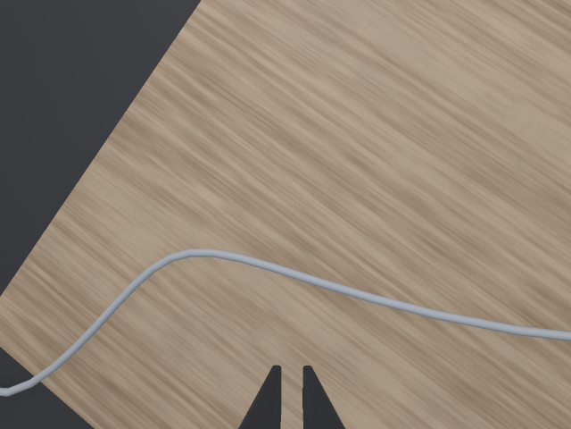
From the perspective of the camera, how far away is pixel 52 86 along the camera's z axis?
222mm

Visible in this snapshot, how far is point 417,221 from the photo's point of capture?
7.69 inches

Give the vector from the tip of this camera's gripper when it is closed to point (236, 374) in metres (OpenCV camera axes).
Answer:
(-0.027, 0.032, 0.089)

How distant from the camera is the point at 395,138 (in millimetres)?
197

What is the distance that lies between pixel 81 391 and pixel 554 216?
26.0 cm

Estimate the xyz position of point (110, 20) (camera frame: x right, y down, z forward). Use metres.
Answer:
(-0.097, -0.107, 0.218)

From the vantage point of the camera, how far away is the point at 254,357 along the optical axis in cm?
20.5

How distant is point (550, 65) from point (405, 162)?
0.267 feet

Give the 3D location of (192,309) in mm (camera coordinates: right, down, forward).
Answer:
(-49, 50, 209)

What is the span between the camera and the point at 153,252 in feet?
0.70

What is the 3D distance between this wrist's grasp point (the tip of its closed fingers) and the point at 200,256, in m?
0.10

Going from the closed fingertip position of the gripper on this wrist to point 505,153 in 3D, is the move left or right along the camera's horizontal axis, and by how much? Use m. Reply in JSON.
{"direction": "right", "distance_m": 0.104}

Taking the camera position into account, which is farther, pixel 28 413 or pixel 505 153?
pixel 28 413

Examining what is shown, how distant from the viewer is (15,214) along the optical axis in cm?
22.4

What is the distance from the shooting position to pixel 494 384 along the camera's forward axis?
0.622ft

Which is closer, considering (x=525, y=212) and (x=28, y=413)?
(x=525, y=212)

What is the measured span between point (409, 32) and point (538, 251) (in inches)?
4.86

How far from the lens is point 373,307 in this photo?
0.648ft

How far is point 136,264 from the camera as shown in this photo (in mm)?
214

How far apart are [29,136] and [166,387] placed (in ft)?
0.52

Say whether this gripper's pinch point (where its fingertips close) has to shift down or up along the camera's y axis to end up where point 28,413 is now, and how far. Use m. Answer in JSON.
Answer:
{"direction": "down", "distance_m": 0.060}

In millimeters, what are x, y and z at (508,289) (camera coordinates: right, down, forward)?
(107, 36, 189)

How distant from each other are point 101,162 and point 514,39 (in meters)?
0.22

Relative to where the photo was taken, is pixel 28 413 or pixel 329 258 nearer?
pixel 329 258

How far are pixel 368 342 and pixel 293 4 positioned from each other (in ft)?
0.58
